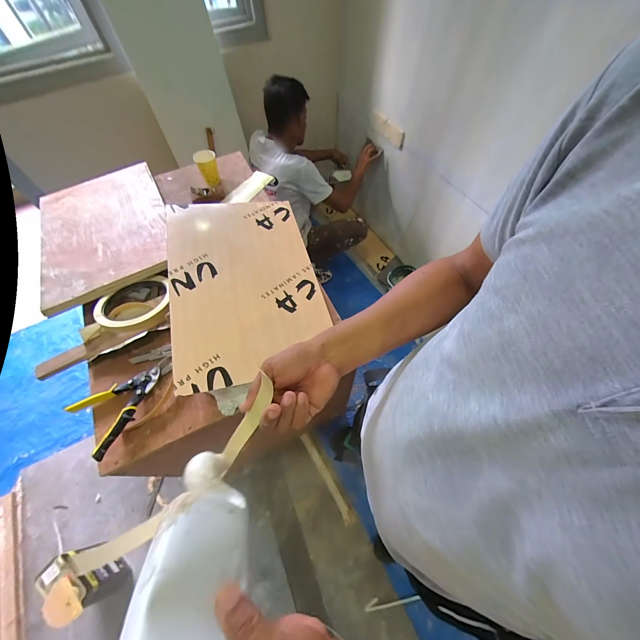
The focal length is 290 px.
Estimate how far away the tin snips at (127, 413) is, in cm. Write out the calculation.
Edges: (66, 411), (171, 358)
Real span ~ 25.6 cm
Span in the image = sqrt((171 - 66)**2 + (411 - 358)**2) = 118 px
Distance = focal length * real span / span in the image = 290 * 25.6 / 118 = 62.9 cm
